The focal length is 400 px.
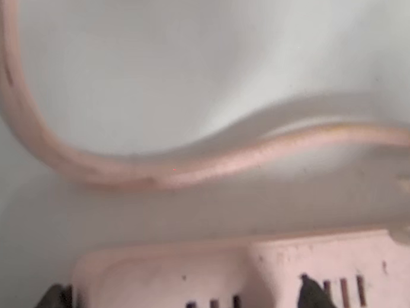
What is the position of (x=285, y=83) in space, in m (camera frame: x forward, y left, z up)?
(0.153, -0.030, 0.026)

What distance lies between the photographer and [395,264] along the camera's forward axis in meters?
0.134

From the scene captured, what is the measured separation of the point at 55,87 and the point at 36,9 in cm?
2.3

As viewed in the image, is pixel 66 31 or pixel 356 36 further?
pixel 356 36

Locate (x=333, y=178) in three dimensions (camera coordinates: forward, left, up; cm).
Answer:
(15.9, -4.8, -0.7)

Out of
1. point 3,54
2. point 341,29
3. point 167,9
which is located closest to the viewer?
point 3,54

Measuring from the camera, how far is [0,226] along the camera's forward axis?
0.338ft

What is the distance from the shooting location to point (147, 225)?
0.398 ft

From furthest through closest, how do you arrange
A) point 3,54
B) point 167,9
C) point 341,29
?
point 341,29 > point 167,9 > point 3,54

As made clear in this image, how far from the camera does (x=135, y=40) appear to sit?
12.4 cm

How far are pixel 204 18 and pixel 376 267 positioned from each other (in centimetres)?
9.1

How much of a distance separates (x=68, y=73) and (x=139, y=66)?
23mm

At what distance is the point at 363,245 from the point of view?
12.9cm

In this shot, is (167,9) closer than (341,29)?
Yes

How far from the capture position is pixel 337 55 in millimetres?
169

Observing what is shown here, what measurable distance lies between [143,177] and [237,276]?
0.038 metres

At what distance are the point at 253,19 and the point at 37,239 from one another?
0.101 m

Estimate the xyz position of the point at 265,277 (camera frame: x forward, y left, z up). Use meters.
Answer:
(0.107, -0.014, -0.027)

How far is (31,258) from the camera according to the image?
0.106 m

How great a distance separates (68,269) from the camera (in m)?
0.110

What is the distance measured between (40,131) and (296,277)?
7.7 centimetres

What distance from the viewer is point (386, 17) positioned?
7.48 inches

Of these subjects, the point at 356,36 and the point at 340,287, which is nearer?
the point at 340,287
